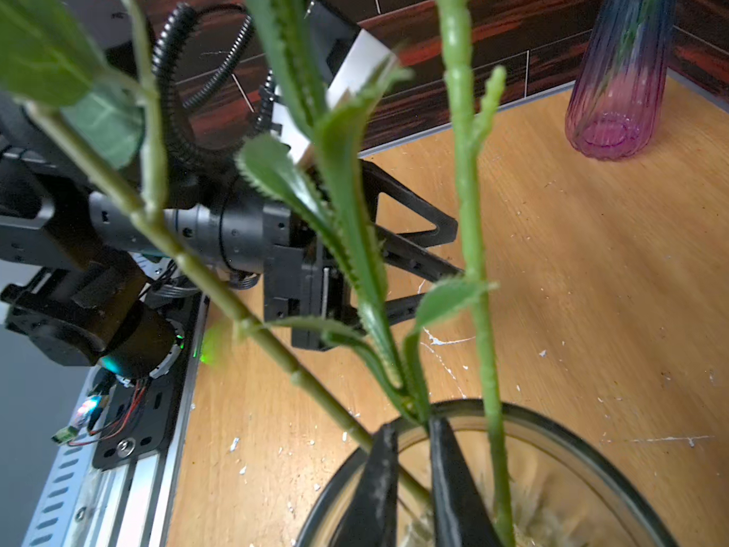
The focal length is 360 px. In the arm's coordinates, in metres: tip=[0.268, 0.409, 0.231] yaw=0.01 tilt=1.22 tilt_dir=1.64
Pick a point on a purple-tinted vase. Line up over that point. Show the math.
Purple-tinted vase: at (617, 58)
Where the gripper would land: (461, 537)
Gap right in the picture ≈ 0.214 m
Gap up in the picture ≈ 0.371 m
Picture right, in the arm's axes = (cos(yaw), sin(yaw)) = (cos(0.01), sin(0.01)) = (1.000, 0.010)
Picture up, in the arm's axes = (-sin(yaw), cos(yaw)) = (-0.010, 1.000)
Move = gap right * picture right + gap up * picture up = 0.214 * (1.000, 0.010) + 0.371 * (-0.010, 1.000) = (0.210, 0.373) m
Goal = tip + move = (0.268, 0.409) + (0.210, 0.373) = (0.478, 0.782) m
Distance to move = sqrt(0.210^2 + 0.373^2) = 0.428 m
Lined up before moving (within 0.02 m)? 0.428 >= 0.02, so no
